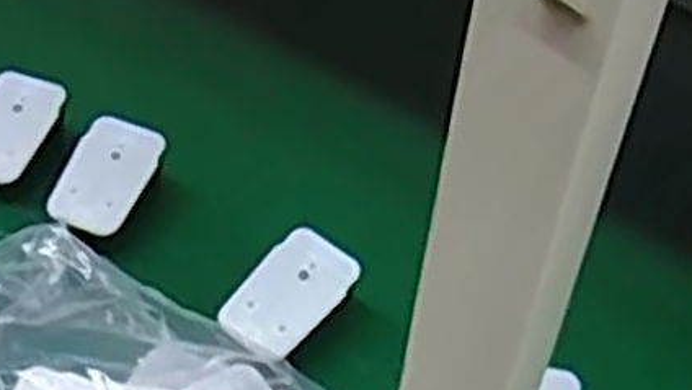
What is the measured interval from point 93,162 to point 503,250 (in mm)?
350

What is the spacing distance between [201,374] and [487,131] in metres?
0.253

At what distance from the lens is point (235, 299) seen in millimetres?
567

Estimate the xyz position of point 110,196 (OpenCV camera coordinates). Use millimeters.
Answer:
(-126, 1, 614)

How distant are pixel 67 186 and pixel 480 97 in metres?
0.366

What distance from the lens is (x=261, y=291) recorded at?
0.569 meters

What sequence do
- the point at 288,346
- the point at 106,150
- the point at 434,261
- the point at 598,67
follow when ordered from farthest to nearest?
the point at 106,150 → the point at 288,346 → the point at 434,261 → the point at 598,67

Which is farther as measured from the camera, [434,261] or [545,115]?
[434,261]

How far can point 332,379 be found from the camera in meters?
0.554

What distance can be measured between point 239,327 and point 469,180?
0.262 meters

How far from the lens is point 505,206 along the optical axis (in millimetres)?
319

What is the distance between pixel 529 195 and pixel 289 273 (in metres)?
0.275

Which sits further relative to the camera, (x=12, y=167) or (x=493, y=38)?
(x=12, y=167)

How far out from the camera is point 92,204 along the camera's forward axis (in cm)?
61.1

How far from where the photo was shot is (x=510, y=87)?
0.970 feet

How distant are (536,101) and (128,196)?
0.364 meters

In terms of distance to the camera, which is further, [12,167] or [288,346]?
[12,167]

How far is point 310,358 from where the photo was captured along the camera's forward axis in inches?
21.90

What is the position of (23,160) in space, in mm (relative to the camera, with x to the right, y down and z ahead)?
(-180, -19, 643)

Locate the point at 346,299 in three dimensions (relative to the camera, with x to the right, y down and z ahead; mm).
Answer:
(0, 51, 565)

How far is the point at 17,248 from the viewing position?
551mm

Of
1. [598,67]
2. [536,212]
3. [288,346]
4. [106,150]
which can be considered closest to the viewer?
[598,67]

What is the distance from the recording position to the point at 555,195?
308 millimetres
